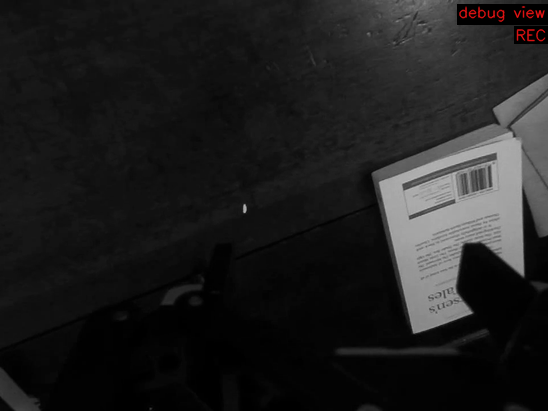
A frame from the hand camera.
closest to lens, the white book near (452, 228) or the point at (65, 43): The point at (65, 43).
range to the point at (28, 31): 31.8 cm.
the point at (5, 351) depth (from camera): 41.1 cm.
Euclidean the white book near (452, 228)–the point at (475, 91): 12.8 cm.
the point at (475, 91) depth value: 38.3 cm.
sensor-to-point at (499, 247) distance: 42.0 cm.
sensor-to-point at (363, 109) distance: 37.4 cm.
